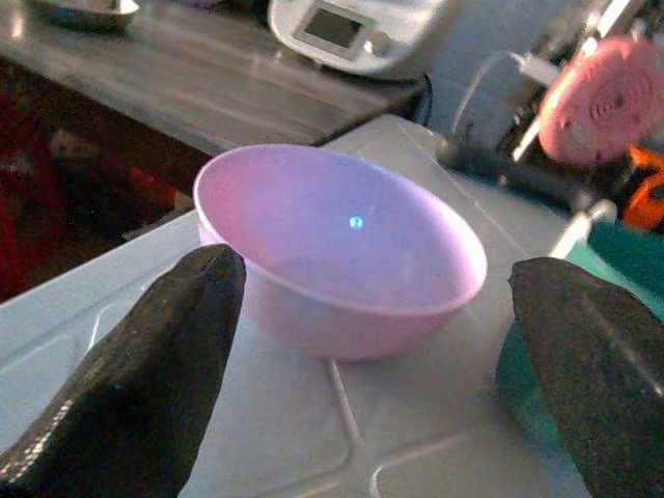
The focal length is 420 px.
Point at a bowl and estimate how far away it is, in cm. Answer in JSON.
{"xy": [363, 264], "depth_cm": 25.5}
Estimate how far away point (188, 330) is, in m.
0.069
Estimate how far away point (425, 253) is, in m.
0.235
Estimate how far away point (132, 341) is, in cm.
6.1
